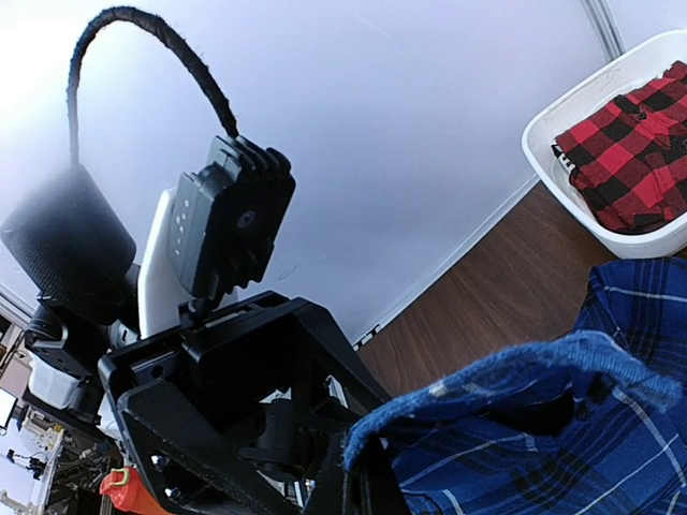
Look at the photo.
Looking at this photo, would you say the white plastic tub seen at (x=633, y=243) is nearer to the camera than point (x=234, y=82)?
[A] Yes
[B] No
A
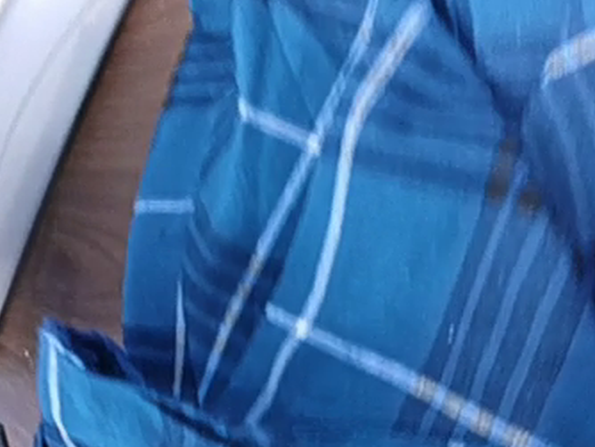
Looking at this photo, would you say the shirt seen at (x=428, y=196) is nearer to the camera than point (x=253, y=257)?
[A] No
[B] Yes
B
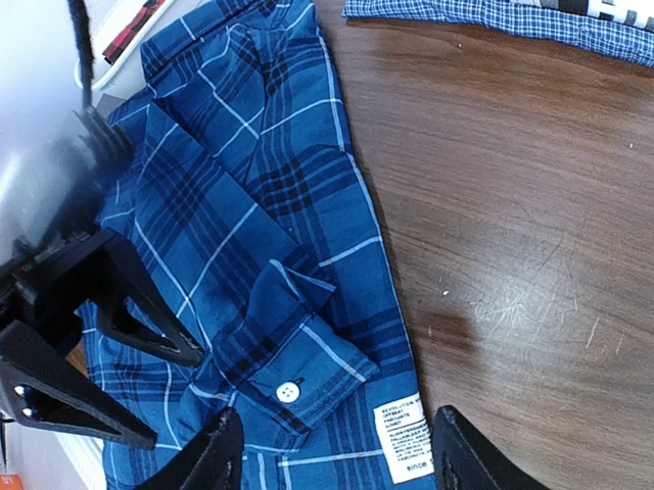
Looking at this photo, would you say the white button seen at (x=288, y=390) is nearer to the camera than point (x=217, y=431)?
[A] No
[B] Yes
A
